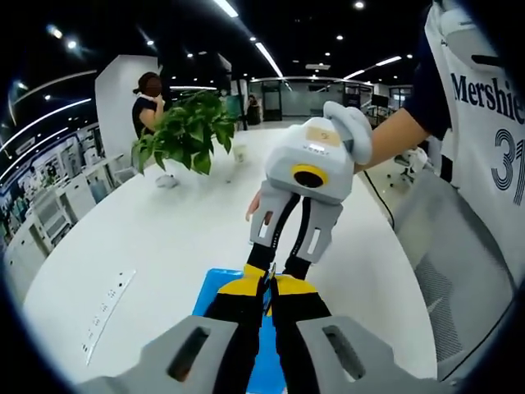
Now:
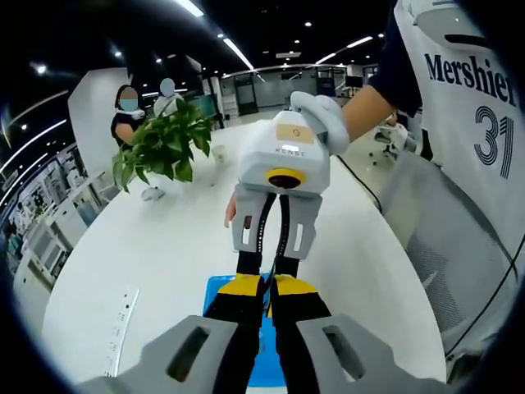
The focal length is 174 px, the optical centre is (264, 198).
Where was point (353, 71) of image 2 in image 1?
[380, 90]
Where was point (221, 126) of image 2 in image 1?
[244, 128]
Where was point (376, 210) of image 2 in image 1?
[390, 227]
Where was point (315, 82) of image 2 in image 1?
[341, 97]
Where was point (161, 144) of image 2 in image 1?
[183, 132]
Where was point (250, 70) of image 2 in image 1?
[279, 77]
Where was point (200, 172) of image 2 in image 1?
[218, 168]
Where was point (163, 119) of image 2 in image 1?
[189, 109]
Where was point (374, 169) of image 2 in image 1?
[390, 191]
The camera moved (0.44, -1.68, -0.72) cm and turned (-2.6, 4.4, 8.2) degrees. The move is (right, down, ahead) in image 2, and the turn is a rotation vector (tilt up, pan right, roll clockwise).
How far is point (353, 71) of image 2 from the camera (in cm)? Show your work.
Match in image 1: (380, 90)
Lens distortion: too large to triangulate
Depth by eye ≈ 434.7 cm
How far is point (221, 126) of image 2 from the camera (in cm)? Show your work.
Match in image 1: (244, 128)
Lens distortion: too large to triangulate
Depth by eye ≈ 174.4 cm
